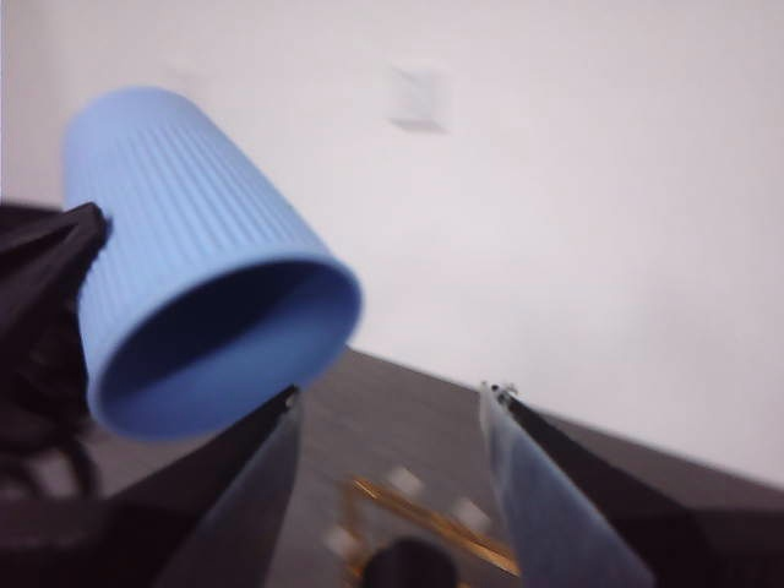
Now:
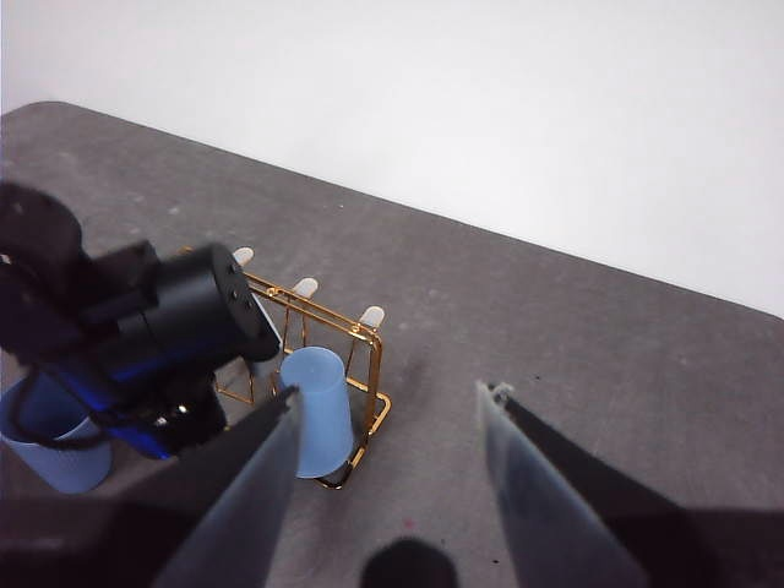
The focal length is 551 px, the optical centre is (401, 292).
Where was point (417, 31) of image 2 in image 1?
[585, 259]
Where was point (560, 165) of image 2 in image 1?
[760, 386]
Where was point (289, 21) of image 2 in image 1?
[464, 256]
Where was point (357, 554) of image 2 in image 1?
out of view
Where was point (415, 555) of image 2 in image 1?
out of view
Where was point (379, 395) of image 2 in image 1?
out of view
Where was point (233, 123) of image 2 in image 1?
[409, 339]
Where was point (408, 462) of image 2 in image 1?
out of view
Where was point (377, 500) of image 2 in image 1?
out of view
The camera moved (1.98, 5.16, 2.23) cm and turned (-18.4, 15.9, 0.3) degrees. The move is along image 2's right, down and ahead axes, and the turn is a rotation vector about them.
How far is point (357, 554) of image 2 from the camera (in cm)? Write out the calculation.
Same point in image 1: out of view, so can't triangulate
Estimated depth ≈ 51.4 cm
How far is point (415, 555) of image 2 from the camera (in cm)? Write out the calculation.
Same point in image 1: out of view, so can't triangulate
Estimated depth ≈ 48.1 cm
